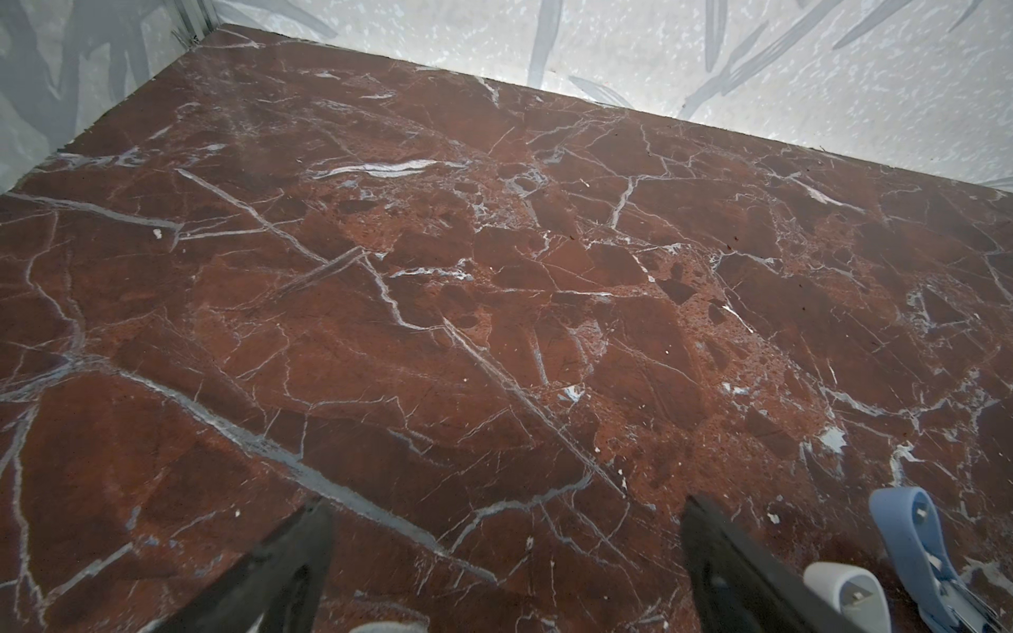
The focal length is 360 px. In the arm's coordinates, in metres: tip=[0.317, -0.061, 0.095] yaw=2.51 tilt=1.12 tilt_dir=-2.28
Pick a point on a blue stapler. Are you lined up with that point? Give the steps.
Blue stapler: at (902, 508)
Spot straight below the gripper: (468, 555)
Gap right in the image ~ 0.197 m
Gap up in the image ~ 0.015 m
Image right, in the arm's axes = (cos(yaw), sin(yaw)) = (cos(2.51), sin(2.51)) = (-0.807, 0.590)
Image up, in the arm's axes = (-sin(yaw), cos(yaw)) = (-0.590, -0.807)
Move = gap right * image right + gap up * image up = 0.197 * (-0.807, 0.590) + 0.015 * (-0.590, -0.807) = (-0.168, 0.104) m
Target = tip + move = (0.317, -0.061) + (-0.168, 0.104) = (0.149, 0.043) m
Distance to move = sqrt((-0.168)**2 + 0.104**2) = 0.198 m
Lined up (within 0.02 m)? 0.198 >= 0.02, so no
